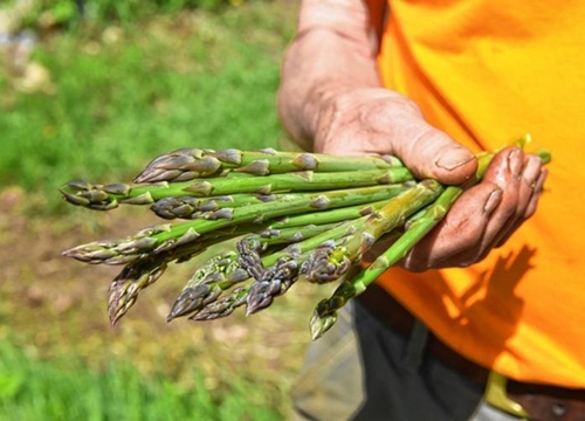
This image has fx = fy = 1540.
Can you measure the asparagus spear @ (226, 185) to the bundle of asparagus @ (265, 226)? (in inches) 1.0
What's the bundle of asparagus's width? (in inches) 3.6
How far into the scene is the asparagus spear @ (226, 185), counting from the camera? (in inches) 28.4
Distance of the bundle of asparagus from the lens? (in inches) 28.4
